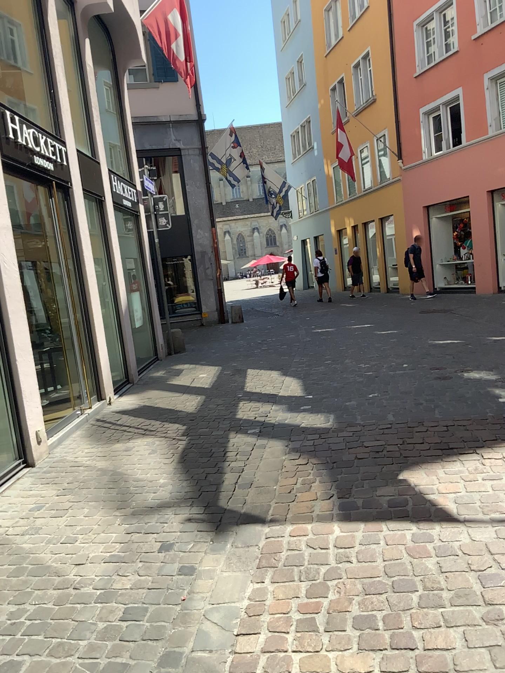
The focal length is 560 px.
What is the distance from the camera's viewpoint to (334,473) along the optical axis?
11.2ft

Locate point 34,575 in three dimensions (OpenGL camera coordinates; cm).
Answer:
(-101, -111, -258)

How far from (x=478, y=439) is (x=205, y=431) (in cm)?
212

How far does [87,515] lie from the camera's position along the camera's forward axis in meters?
3.20

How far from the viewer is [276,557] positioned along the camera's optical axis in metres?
2.55

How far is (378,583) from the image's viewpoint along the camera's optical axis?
2.22 metres

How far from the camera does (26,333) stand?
428 cm

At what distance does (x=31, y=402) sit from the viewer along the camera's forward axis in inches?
168

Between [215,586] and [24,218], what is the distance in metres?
3.67

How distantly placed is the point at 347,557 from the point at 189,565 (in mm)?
716

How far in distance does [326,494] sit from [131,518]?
109 centimetres

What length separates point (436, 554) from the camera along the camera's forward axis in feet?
7.74

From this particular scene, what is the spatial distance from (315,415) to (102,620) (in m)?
2.78

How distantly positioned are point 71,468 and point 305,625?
8.31 ft

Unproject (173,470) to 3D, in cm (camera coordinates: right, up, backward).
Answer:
(-54, -93, -382)

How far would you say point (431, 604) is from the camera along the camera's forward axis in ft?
6.71

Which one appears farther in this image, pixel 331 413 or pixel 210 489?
pixel 331 413

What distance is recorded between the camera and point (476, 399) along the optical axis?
175 inches

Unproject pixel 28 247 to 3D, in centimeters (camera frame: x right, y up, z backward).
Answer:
(-194, 75, -484)
